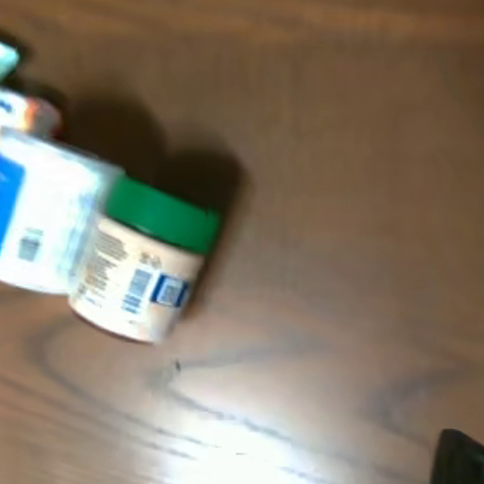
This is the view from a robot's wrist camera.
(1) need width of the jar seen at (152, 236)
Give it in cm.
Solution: My estimate is 6.4 cm.
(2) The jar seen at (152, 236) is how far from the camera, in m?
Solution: That's 0.302 m.
